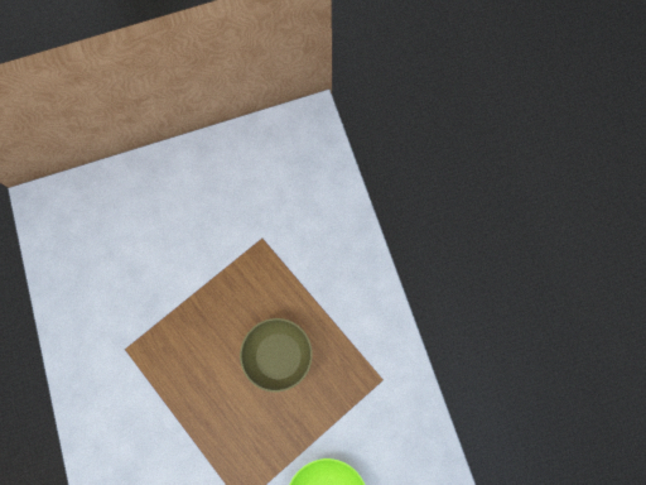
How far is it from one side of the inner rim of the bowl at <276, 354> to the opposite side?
123 mm
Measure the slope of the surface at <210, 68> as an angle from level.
90 deg
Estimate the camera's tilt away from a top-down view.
14 deg
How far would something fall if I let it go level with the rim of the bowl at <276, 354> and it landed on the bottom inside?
49 mm
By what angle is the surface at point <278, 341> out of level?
1 deg
